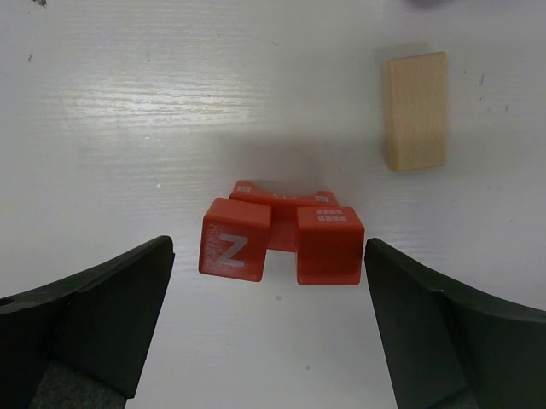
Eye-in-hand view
If this photo were flipped vertically, top to bottom, would the red-orange block at pixel (235, 226) be on the right or left side of the pale tan block at pixel (414, 80)?

left

If a laser pointer held at the red-orange block at pixel (235, 226) put its dot on the pale tan block at pixel (414, 80), in which direction across the image was it shining, left or right?

right

